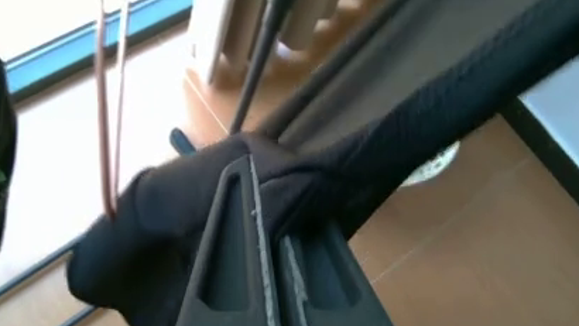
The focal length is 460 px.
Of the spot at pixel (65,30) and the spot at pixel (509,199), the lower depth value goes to the spot at pixel (65,30).
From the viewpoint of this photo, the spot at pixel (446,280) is 1.3 meters away.
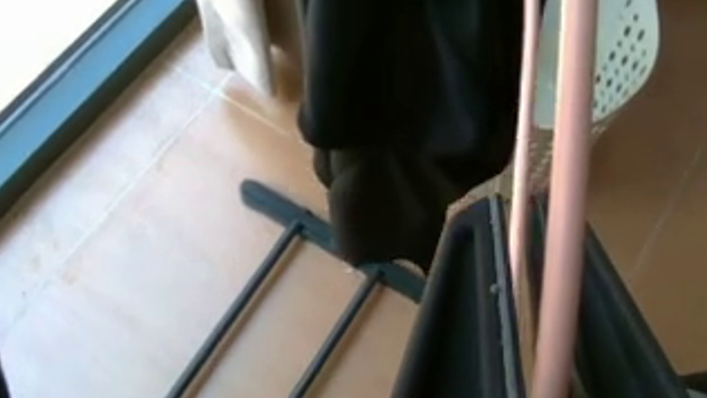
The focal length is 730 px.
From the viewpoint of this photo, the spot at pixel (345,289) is 1.2 meters away.
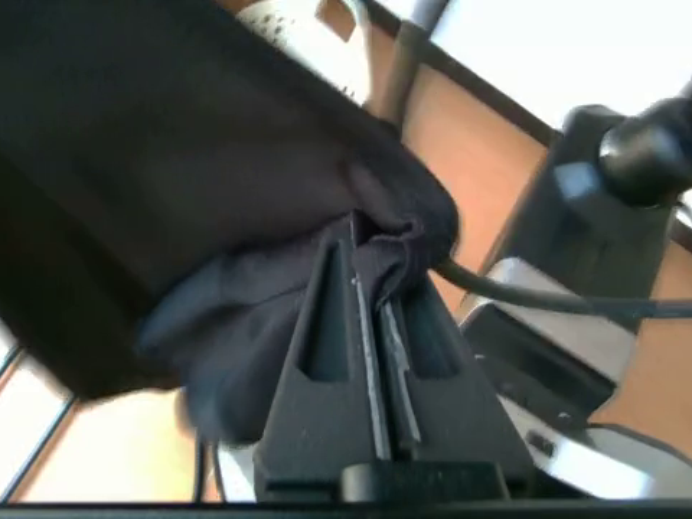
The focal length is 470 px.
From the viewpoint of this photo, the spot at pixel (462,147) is 1.5 meters away.
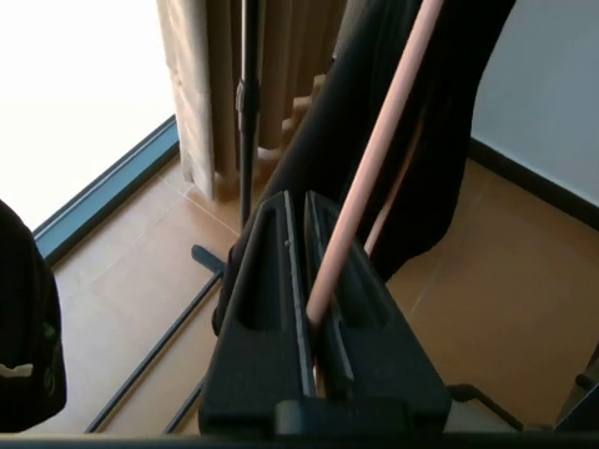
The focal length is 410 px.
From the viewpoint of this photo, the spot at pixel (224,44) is 0.9 meters away.
